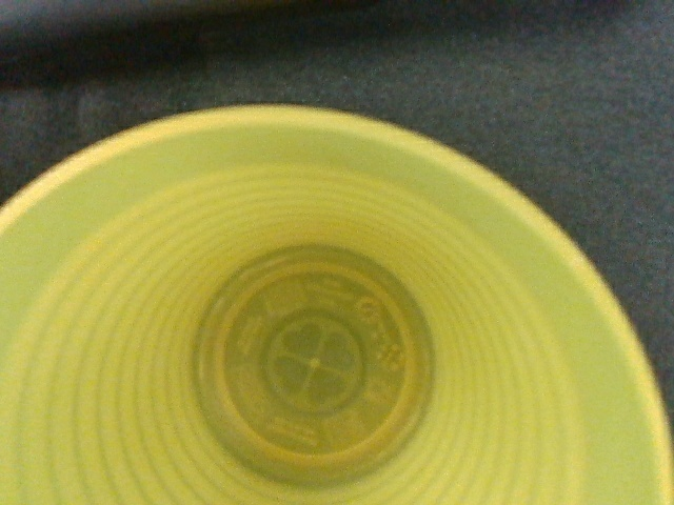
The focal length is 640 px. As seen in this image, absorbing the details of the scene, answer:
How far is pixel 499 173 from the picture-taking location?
0.146 m

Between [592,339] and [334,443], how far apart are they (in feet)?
0.290

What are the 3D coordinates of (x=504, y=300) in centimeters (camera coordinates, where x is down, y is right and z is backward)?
(0.6, 2.2, -8.6)

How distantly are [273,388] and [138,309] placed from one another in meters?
0.048

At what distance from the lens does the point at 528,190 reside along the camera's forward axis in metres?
0.146

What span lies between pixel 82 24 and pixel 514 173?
0.093 metres

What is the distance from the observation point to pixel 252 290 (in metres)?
0.144

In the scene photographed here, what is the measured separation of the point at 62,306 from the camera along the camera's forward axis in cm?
8.3

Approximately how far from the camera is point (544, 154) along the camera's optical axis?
0.146 m

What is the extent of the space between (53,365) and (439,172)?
0.058m

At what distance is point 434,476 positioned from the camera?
12.3cm

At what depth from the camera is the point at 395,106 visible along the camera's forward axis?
14.6 centimetres

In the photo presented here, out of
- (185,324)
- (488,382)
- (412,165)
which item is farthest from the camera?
(185,324)

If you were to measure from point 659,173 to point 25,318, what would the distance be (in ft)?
0.431

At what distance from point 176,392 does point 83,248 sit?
0.060 meters

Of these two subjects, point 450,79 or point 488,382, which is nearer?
point 488,382

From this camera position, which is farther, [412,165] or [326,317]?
[326,317]

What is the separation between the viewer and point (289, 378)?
0.474 feet

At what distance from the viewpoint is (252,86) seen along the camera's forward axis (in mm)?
146

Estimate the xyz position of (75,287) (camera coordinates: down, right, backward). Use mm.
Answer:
(4, -34, -83)

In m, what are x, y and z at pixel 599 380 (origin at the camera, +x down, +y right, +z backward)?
(0.014, 0.028, -0.069)

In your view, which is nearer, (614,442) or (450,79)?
(614,442)

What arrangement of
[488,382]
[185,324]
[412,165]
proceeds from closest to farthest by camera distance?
1. [412,165]
2. [488,382]
3. [185,324]
